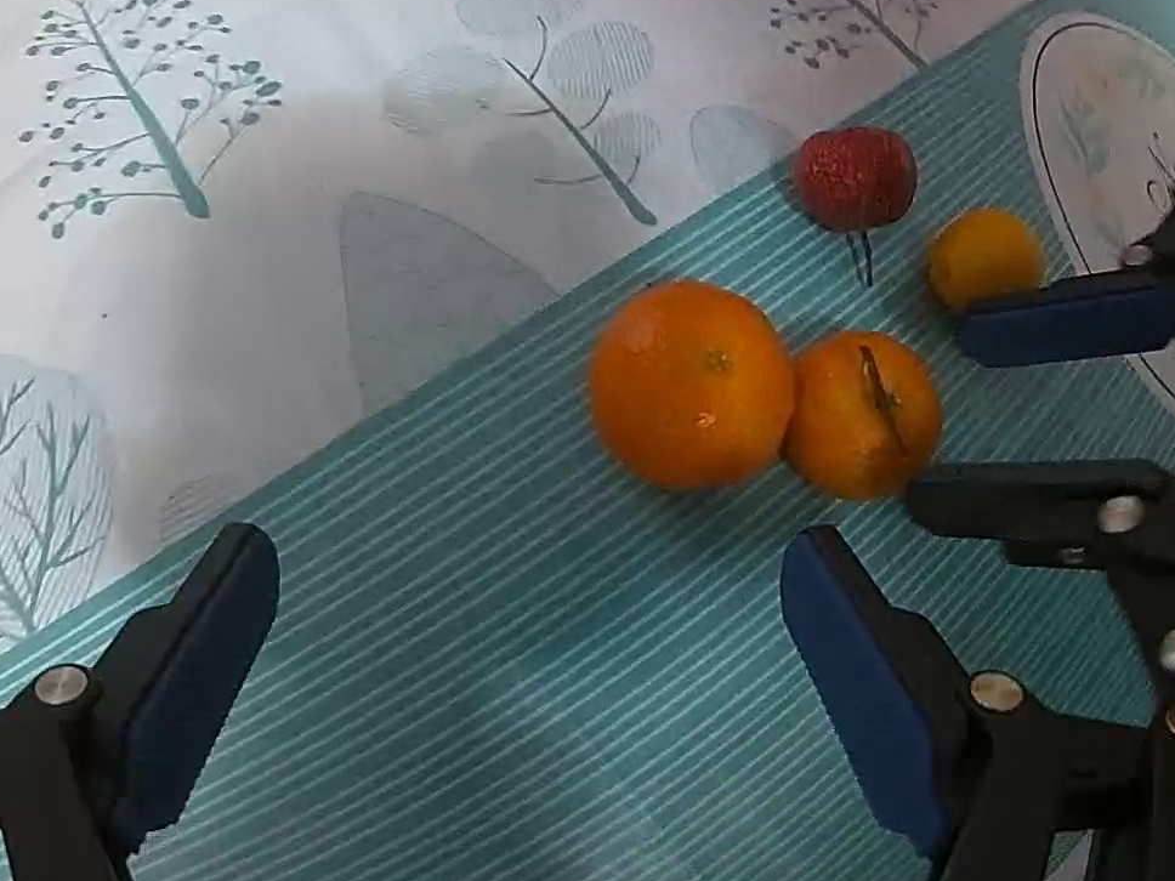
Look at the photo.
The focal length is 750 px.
estimated width of the large orange at (690, 378) (millimeters) = 44
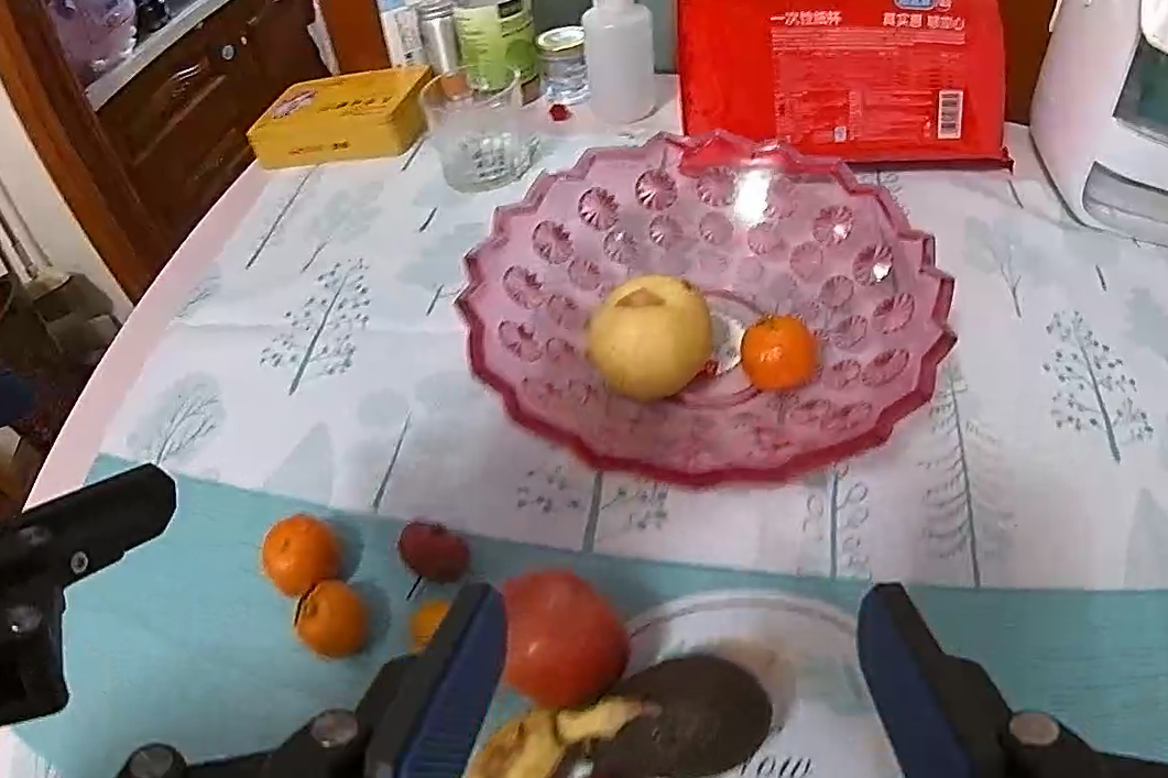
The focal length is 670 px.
estimated width of the yellow pear (millimeters) = 71
